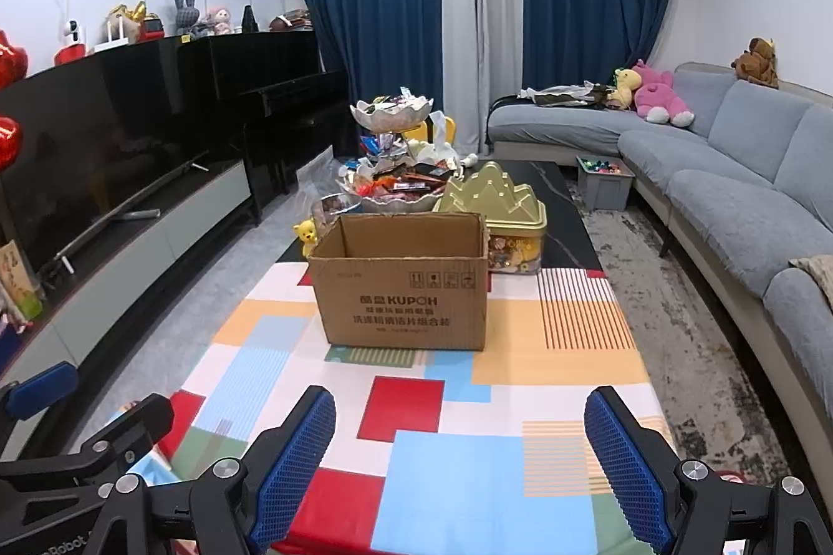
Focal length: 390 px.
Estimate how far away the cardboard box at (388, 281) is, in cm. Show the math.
True span ≈ 22.9 cm
Endpoints: (312, 281), (487, 281)
Span in the image = 487 − 312 = 175 px
Depth = focal length × true span ÷ span in the image = 390 × 22.9 ÷ 175 = 51.0 cm
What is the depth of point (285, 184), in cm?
226.2
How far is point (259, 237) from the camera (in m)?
1.784
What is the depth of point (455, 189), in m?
0.668
